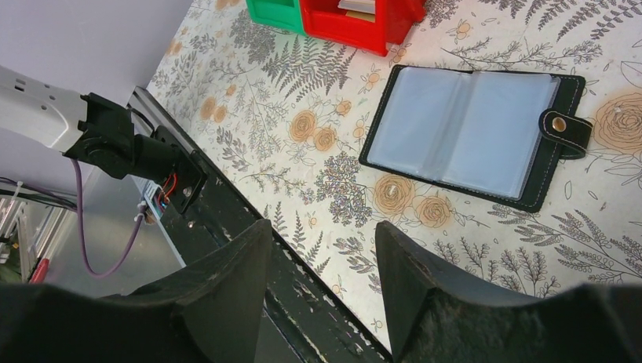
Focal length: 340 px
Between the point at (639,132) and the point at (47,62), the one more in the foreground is the point at (639,132).
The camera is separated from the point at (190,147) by 53.5 centimetres.
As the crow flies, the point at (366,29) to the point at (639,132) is 22.8 centimetres.
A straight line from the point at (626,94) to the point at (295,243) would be 29.7 centimetres long.
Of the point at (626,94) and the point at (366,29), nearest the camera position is the point at (626,94).
